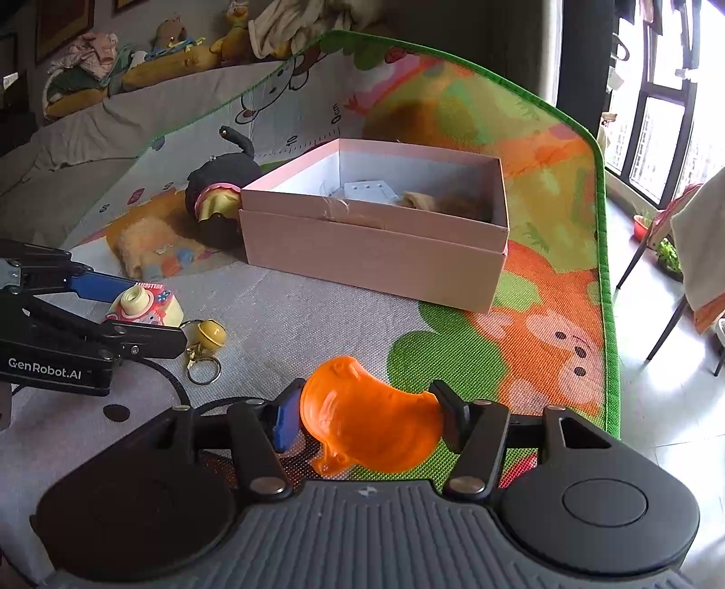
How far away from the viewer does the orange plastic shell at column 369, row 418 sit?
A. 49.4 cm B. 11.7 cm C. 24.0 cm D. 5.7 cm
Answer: B. 11.7 cm
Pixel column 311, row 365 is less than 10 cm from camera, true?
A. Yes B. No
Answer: B. No
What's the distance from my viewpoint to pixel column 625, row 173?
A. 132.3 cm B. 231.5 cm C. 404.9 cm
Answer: B. 231.5 cm
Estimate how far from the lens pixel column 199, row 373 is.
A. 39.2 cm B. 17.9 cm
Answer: B. 17.9 cm
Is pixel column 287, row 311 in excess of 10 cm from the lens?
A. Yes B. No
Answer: A. Yes
